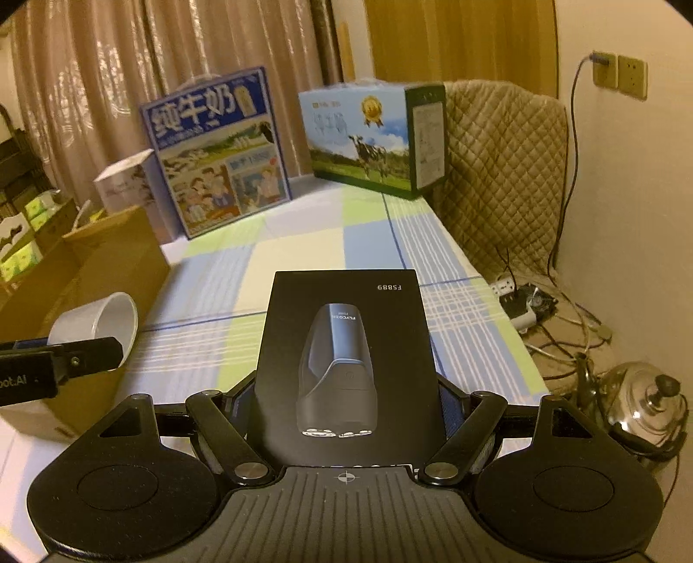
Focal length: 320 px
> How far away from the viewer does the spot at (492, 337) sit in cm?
30.5 centimetres
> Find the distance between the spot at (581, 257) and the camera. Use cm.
70.6 centimetres
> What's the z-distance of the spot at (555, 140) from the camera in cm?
63.1 centimetres
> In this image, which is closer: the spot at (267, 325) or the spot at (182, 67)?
The spot at (267, 325)
